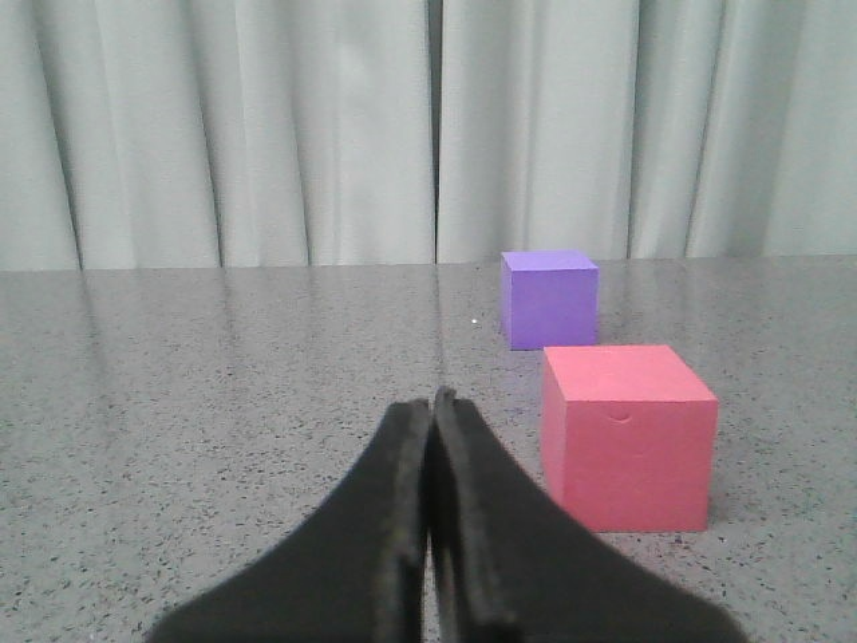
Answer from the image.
> Would it be a mistake to say the pink cube at (630, 415) is farther from the camera than the purple cube at (549, 287)?
yes
> Imagine walking toward the camera from a point far beyond both objects along its line of sight. Which would you reach second, the purple cube at (549, 287) or the pink cube at (630, 415)?
the pink cube
